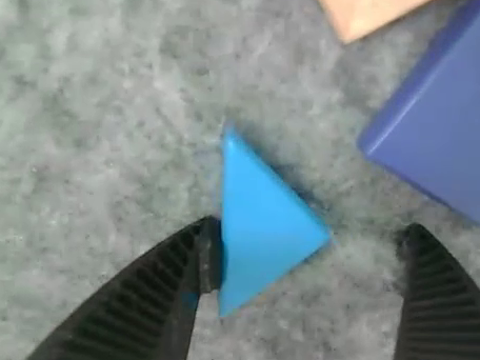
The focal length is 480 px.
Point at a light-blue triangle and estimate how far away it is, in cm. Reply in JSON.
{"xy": [260, 225], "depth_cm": 10.9}
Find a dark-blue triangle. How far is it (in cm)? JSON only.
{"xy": [471, 141], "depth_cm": 10.2}
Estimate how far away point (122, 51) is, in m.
0.098
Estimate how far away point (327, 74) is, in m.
0.102
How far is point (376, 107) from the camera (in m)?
0.105
